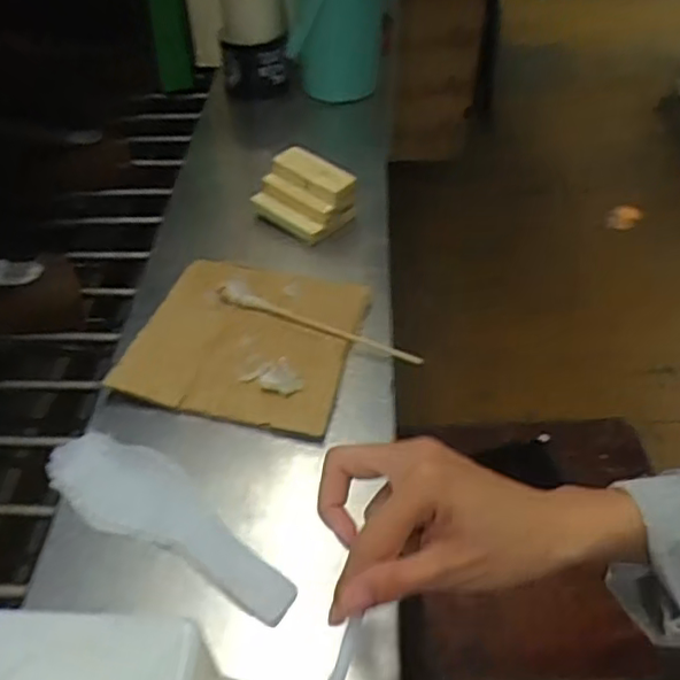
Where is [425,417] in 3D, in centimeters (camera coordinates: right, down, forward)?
(21.0, 19.1, 171.3)

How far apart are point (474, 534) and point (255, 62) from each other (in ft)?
2.450

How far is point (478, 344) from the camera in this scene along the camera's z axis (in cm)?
183.9

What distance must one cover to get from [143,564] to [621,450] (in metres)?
0.561

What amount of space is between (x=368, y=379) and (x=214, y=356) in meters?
0.131

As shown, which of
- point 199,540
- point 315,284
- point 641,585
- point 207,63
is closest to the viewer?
point 641,585

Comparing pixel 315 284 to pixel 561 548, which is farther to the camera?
pixel 315 284

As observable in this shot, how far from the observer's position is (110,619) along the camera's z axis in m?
0.325

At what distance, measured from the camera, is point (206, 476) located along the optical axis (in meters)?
0.503

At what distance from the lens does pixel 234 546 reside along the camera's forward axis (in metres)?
0.466

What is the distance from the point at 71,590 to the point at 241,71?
2.269 ft

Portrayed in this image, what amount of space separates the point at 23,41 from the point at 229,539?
843 mm

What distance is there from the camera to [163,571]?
45.5cm

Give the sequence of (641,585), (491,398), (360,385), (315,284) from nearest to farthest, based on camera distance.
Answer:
(641,585)
(360,385)
(315,284)
(491,398)

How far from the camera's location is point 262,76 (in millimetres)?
926

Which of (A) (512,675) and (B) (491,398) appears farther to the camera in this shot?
(B) (491,398)

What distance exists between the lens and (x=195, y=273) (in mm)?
654

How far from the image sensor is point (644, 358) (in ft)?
5.841

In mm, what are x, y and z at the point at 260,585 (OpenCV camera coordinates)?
(-51, 157, 446)

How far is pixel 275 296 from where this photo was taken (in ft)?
2.070

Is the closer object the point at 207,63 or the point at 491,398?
the point at 207,63

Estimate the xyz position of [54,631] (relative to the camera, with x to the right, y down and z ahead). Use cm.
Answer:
(-13.1, 13.3, 31.9)

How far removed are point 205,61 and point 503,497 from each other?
0.828m
